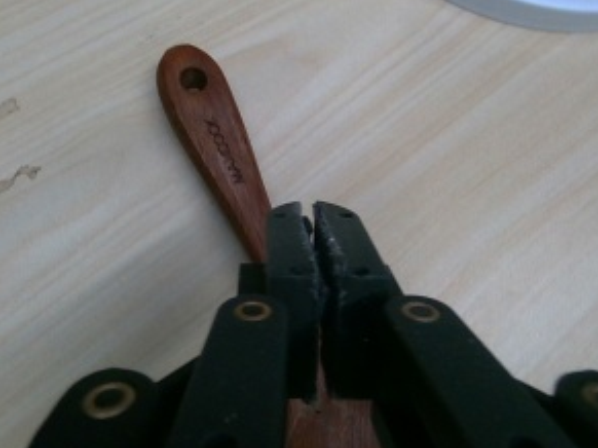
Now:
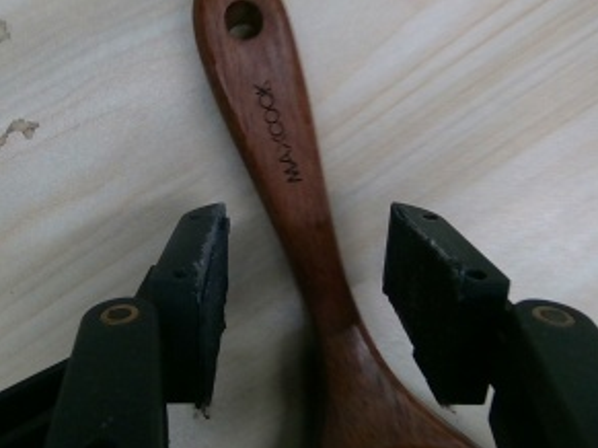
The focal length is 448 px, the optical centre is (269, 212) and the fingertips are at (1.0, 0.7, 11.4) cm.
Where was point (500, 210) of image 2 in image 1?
[400, 201]
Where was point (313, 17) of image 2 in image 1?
[244, 80]
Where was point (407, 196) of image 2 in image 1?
[329, 195]
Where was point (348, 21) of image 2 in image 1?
[269, 81]
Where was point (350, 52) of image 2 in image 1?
[273, 101]
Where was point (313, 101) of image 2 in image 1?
[249, 133]
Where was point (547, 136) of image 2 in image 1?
[424, 145]
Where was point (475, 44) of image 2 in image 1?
[361, 89]
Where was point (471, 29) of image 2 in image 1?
[357, 80]
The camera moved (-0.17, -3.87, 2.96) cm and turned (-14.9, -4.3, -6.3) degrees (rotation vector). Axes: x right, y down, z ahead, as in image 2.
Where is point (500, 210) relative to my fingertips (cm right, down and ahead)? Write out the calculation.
In image 1: (400, 201)
Lens distortion: small
With the camera's turn undone = (400, 201) rotated by (14.9, 4.3, 6.3) degrees = (450, 97)
Parallax in y = 97 − 210 = -113 px
Pixels from centre = 97 − 212 = -115 px
Depth = (focal length × move down − pixels from centre × move ahead) ÷ parallax = (448 × (-3.87) − (-115) × 2.96) ÷ (-113) = (-1733.76 − (-340.4)) ÷ (-113) = -1393.36 ÷ (-113) = 12.3 cm
Right of the camera = (x − centre x) × depth ÷ focal length = (500 − 269) × 12.3 ÷ 448 = 6.3 cm
Down from the camera = (y − centre y) × depth ÷ focal length = (210 − 212) × 12.3 ÷ 448 = -0.1 cm
Offset = (right, down, depth) − fingertips = (6.3, -0.1, 12.3) − (1.0, 0.7, 11.4) = (5.3, -0.8, 0.9) cm
Between the fingers? no
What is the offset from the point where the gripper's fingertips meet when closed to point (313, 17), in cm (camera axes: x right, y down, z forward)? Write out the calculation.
In image 1: (244, 80)
Lens distortion: small
With the camera's turn undone = (244, 80) rotated by (14.9, 4.3, 6.3) degrees = (300, -61)
Parallax in y = -61 − 17 = -78 px
Pixels from centre = -61 − 212 = -273 px
Depth = (focal length × move down − pixels from centre × move ahead) ÷ parallax = (448 × (-3.87) − (-273) × 2.96) ÷ (-78) = (-1733.76 − (-808.08)) ÷ (-78) = -925.68 ÷ (-78) = 11.9 cm
Right of the camera = (x − centre x) × depth ÷ focal length = (313 − 269) × 11.9 ÷ 448 = 1.2 cm
Down from the camera = (y − centre y) × depth ÷ focal length = (17 − 212) × 11.9 ÷ 448 = -5.2 cm
Offset = (right, down, depth) − fingertips = (1.2, -5.2, 11.9) − (1.0, 0.7, 11.4) = (0.2, -5.9, 0.5) cm
Between the fingers? no
